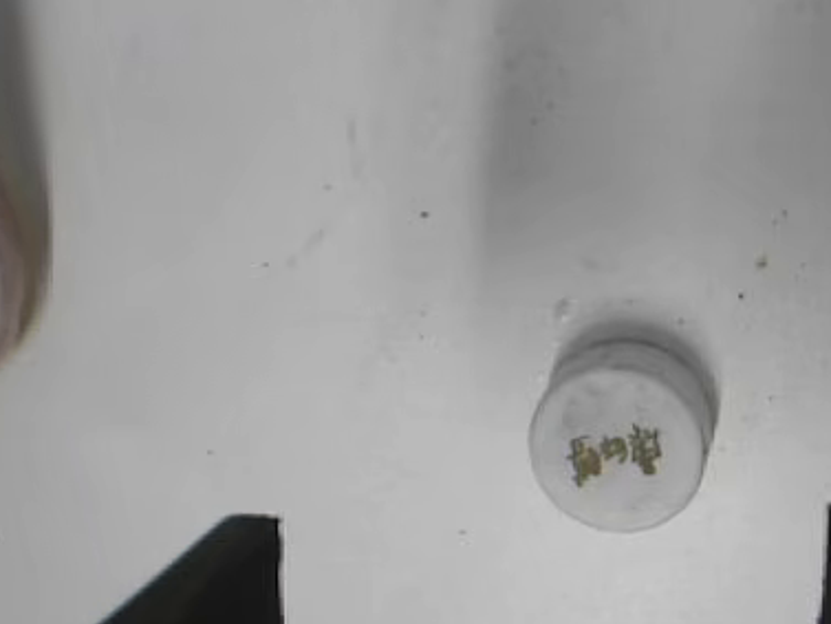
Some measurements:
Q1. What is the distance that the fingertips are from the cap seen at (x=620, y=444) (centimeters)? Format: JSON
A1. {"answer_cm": 5.4}

